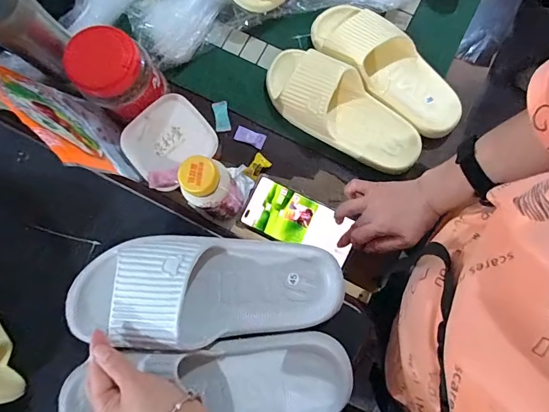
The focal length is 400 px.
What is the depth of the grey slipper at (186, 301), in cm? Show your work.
Edges: (66, 296), (343, 296)
True size across the view ≈ 29.1 cm
Size in pixels = 343 − 66 = 277 px
Distance = focal length × true size / size in pixels = 400 × 29.1 / 277 = 42.0 cm
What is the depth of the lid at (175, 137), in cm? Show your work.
Edges: (135, 169), (201, 114)
True size across the view ≈ 11.6 cm
Size in pixels = √((201 − 135)² + (169 − 114)²) = 86 px
Distance = focal length × true size / size in pixels = 400 × 11.6 / 86 = 54.0 cm
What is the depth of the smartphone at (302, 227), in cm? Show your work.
Edges: (248, 199), (350, 250)
True size across the view ≈ 16.0 cm
Size in pixels = √((350 − 248)² + (250 − 199)²) = 114 px
Distance = focal length × true size / size in pixels = 400 × 16.0 / 114 = 56.1 cm
